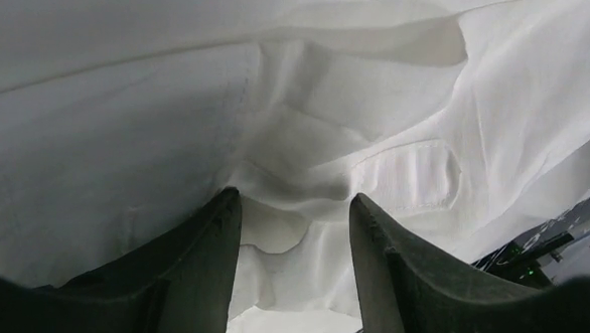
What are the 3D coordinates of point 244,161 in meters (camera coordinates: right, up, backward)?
(-0.016, 0.002, -0.137)

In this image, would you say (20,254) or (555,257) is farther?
(555,257)

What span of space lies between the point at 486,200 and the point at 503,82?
69mm

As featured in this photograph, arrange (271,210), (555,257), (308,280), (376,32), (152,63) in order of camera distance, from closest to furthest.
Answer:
(152,63), (376,32), (271,210), (308,280), (555,257)

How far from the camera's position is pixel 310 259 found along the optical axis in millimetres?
178

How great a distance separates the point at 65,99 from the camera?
0.10m

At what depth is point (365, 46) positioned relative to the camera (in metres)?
0.12

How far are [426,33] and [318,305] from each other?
133mm

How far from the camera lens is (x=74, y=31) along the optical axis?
8.6 centimetres

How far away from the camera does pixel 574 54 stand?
0.18 metres

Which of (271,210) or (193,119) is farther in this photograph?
(271,210)

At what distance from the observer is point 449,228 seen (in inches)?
8.65

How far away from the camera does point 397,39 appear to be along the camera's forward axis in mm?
130

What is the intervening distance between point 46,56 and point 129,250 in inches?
2.72

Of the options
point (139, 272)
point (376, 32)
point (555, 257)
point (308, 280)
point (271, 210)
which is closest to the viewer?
point (139, 272)

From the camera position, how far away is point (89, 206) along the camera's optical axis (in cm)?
12.0

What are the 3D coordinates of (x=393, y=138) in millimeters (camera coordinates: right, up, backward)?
(37, 11, -163)

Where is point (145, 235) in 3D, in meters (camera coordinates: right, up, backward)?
(-0.047, -0.022, -0.137)

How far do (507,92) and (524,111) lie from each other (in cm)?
1.8

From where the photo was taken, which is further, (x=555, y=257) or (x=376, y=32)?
(x=555, y=257)

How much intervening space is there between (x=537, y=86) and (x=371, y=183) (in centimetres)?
8.6

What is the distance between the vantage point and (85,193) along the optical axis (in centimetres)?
11.6

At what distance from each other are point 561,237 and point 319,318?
45.0 centimetres
